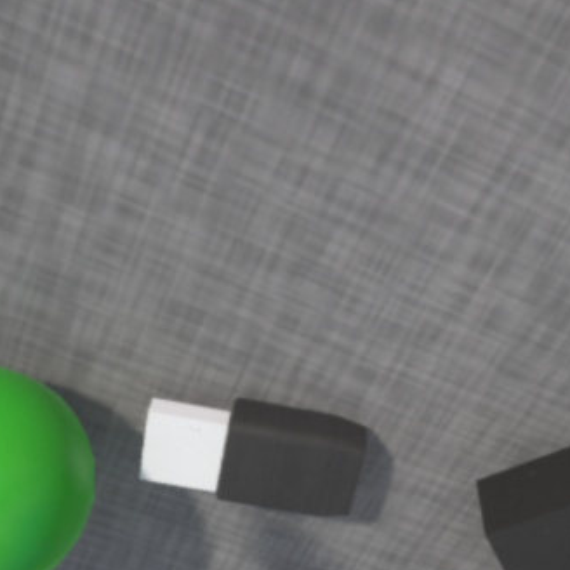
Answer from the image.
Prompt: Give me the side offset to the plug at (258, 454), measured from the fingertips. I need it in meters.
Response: 0.012 m to the left

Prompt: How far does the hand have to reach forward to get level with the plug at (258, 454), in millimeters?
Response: 51 mm

